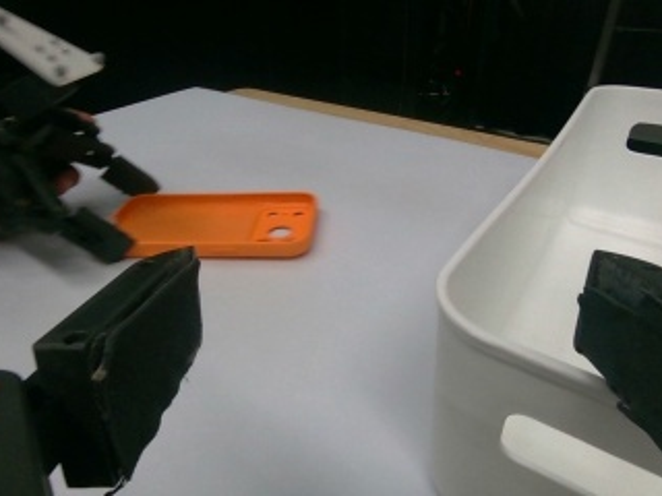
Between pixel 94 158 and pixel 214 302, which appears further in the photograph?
pixel 94 158

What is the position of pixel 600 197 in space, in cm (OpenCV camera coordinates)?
(19.6, -3.7, 31.9)

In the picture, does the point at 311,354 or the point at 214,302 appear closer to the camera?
the point at 311,354

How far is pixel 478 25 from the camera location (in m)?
1.758

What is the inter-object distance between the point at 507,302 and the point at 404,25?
147.8 centimetres

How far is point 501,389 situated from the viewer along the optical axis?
11.0cm

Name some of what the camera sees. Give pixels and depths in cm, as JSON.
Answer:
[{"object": "long white bin", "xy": [483, 342], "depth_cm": 10.6}, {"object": "case", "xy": [216, 222], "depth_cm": 34.2}]

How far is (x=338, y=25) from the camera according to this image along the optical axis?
1.503 metres

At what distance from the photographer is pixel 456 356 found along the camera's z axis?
4.59 inches

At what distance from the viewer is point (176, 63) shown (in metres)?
1.381

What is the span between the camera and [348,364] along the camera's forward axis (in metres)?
0.224

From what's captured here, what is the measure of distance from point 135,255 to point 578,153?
0.992 feet

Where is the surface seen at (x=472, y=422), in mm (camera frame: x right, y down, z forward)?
(40, 49, 124)

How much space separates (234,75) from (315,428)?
160.8 centimetres

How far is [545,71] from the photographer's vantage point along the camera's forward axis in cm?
175.2

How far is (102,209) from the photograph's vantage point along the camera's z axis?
1.216ft

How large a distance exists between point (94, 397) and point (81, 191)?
0.395m

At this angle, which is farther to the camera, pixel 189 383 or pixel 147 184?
pixel 147 184
